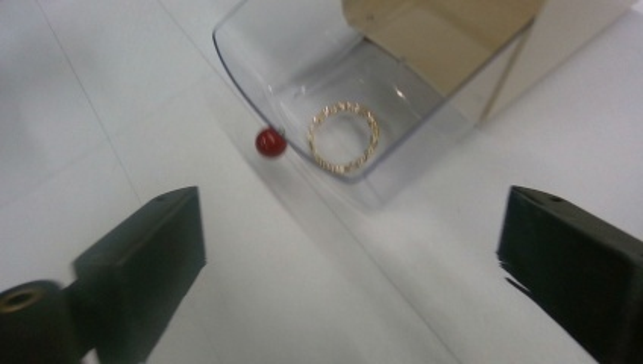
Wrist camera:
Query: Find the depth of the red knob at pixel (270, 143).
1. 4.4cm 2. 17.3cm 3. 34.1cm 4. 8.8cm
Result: 2
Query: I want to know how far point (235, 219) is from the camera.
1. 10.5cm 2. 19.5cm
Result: 2
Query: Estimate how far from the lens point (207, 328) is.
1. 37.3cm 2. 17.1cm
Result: 2
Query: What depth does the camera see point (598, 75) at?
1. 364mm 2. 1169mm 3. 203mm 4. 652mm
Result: 3
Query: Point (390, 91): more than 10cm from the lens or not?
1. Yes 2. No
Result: 1
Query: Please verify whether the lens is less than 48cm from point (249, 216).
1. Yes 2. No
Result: 1
